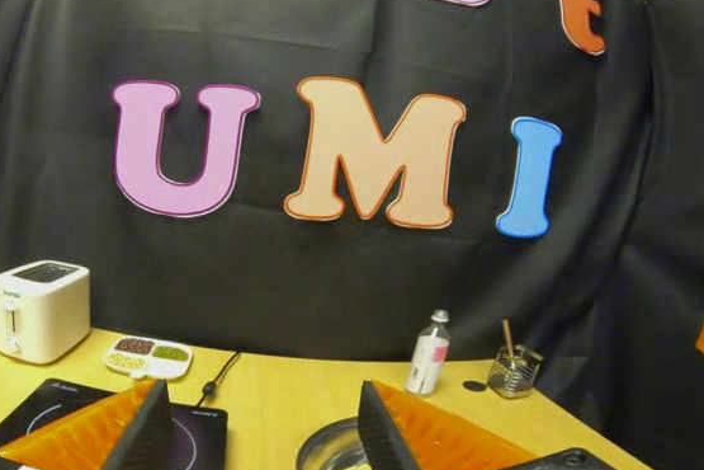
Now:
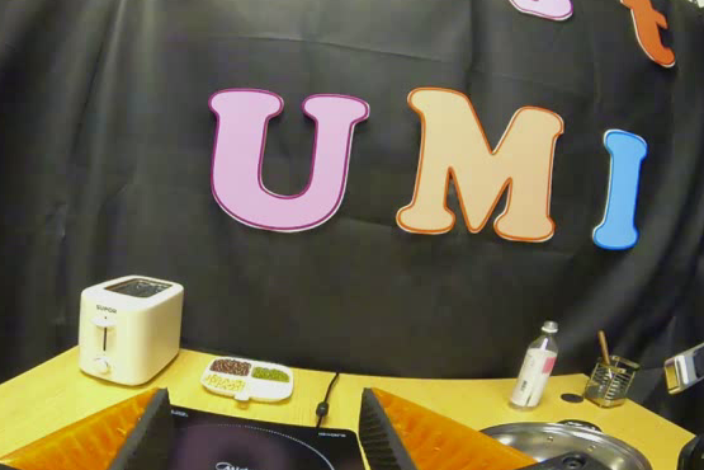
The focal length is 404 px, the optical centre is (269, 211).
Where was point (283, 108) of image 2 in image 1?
[179, 99]
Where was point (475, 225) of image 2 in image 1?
[365, 212]
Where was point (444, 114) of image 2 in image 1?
[334, 103]
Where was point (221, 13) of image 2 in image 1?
[129, 5]
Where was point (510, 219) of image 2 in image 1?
[404, 206]
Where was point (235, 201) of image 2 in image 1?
[135, 188]
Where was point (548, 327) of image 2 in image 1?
[438, 315]
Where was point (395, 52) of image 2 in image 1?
[293, 41]
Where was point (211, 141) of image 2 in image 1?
[114, 131]
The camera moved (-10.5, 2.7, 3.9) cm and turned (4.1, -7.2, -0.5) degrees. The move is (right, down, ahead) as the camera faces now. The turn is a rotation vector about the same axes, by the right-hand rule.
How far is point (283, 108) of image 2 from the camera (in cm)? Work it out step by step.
Same point in image 1: (179, 99)
Lens distortion: too large to triangulate
Estimated depth ≈ 75.6 cm
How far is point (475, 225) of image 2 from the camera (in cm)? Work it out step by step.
Same point in image 1: (365, 212)
Lens distortion: too large to triangulate
Estimated depth ≈ 67.7 cm
